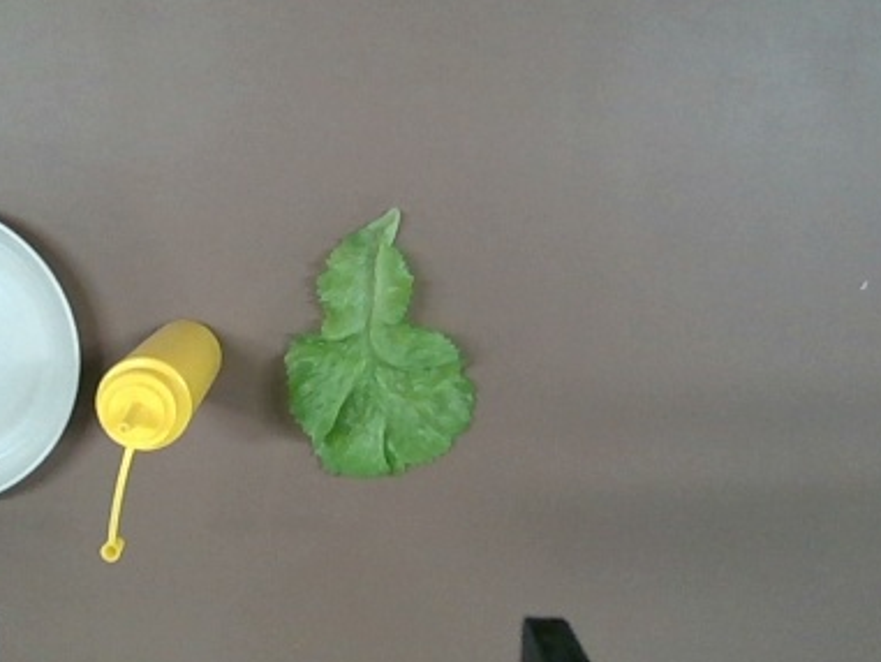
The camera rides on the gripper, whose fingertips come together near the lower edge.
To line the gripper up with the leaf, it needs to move 4.8 centimeters to the right.
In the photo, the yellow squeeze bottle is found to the left of the gripper.
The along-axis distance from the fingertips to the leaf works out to 40.2 centimeters.
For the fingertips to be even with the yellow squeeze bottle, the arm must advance 26.8 centimeters.
